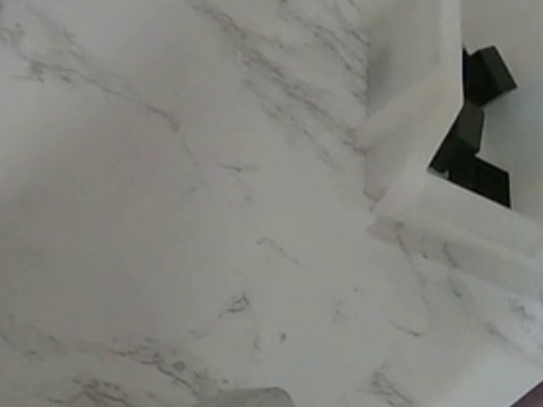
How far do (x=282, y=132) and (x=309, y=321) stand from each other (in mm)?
104

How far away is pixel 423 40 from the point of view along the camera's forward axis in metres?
0.417

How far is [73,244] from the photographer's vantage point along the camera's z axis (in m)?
0.324

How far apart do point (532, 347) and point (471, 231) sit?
9.8 cm

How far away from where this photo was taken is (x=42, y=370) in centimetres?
29.6

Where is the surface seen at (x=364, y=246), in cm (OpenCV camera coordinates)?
(5.0, 2.4, 41.7)

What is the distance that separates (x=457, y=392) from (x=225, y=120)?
19.0cm

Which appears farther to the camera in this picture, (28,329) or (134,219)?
(134,219)

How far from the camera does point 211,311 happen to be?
1.144 ft

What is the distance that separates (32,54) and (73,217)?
0.080 m

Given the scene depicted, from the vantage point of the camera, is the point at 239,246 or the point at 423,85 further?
the point at 423,85

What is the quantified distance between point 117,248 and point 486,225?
20.0cm

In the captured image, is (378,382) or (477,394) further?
(477,394)

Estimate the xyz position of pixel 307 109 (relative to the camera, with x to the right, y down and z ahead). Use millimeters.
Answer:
(20, -52, 433)

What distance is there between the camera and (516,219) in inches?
16.52

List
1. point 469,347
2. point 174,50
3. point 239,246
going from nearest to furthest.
point 239,246 < point 174,50 < point 469,347

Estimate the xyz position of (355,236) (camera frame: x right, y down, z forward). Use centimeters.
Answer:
(4.5, 1.8, 41.5)

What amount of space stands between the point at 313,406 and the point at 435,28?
8.02 inches

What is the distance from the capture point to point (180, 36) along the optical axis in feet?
1.321

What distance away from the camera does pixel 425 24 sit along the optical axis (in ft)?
1.378

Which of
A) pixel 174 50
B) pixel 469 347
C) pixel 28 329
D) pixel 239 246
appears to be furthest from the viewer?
pixel 469 347

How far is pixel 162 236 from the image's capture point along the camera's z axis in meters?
0.349

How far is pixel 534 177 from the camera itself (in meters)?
0.463
